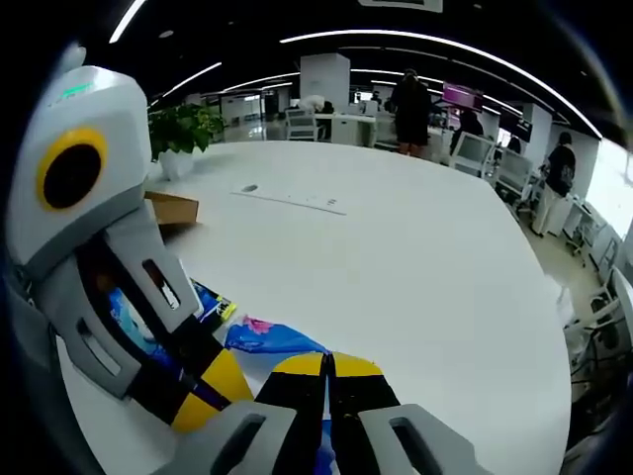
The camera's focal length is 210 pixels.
Q: How far away does the spot at pixel x=446, y=184 sit from the point where this was shot, in cm? Reply in plain English.
A: 55.1 cm or so.
Q: Find the depth of the table located at x=425, y=257. Measure in cm. Reply in plain English.
A: About 28.7 cm.
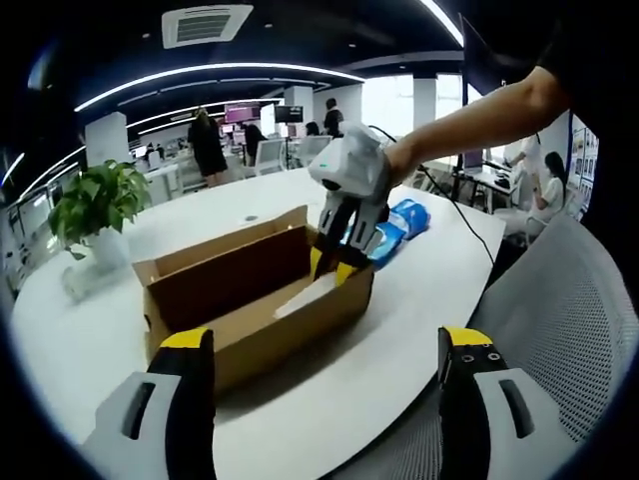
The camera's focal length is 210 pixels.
Q: How far away does the spot at pixel x=173, y=120 sit from the point where this was shot, in cm? Reply in plain English.
A: 437.9 cm or so.
Q: Find the depth of the white worktop located at x=420, y=300. Measure in cm. Reply in plain English.
A: About 31.3 cm.
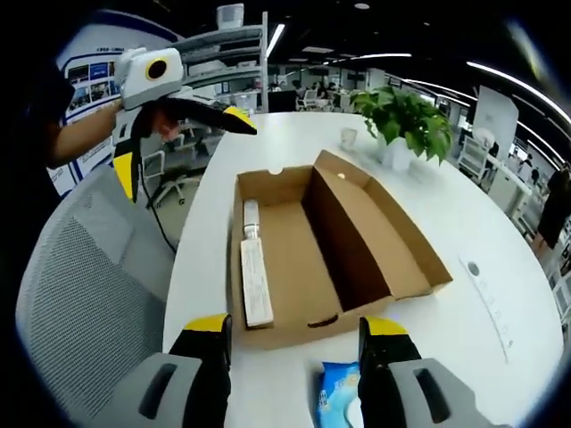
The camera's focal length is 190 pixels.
Q: How far away does the spot at pixel x=428, y=322 sit from the point where this was shot, in cm? Reply in plain English.
A: 21.2 cm or so.
Q: Find the depth of the potted plant located at x=406, y=124. Measure in cm. Reply in plain English.
A: About 42.6 cm.
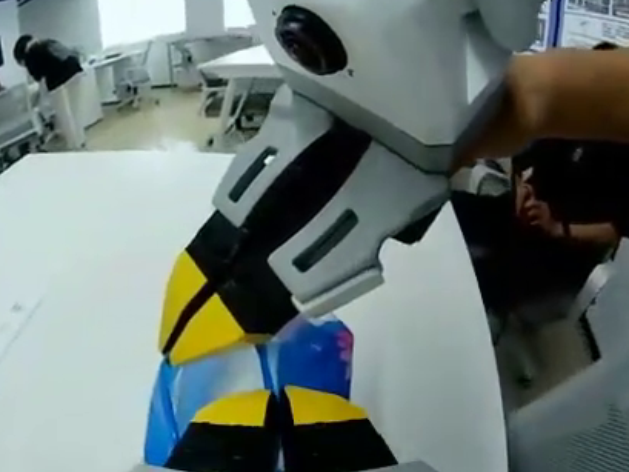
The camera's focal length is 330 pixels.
Q: How far away does the white bench located at x=69, y=294 sit from the point where this was shot, in cm? Reply in plain English.
A: 33.0 cm or so.
Q: Find the depth of the spot at pixel x=105, y=168. Measure in cm. Reply in plain English.
A: About 61.0 cm.
